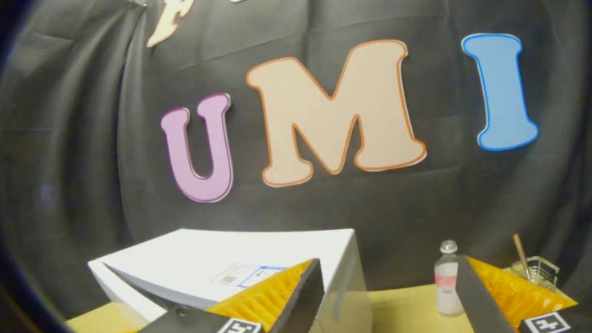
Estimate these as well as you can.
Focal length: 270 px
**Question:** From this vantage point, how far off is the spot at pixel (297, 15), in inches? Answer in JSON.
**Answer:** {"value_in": 22.1}

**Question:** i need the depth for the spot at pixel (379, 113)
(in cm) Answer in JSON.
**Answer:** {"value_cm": 49.7}

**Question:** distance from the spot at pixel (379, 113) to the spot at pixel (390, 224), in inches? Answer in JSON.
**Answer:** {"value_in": 10.5}

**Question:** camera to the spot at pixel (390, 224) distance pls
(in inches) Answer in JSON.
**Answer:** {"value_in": 20.3}

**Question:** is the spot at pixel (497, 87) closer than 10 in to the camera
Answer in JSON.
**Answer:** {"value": false}

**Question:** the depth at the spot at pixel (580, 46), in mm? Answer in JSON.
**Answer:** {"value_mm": 276}

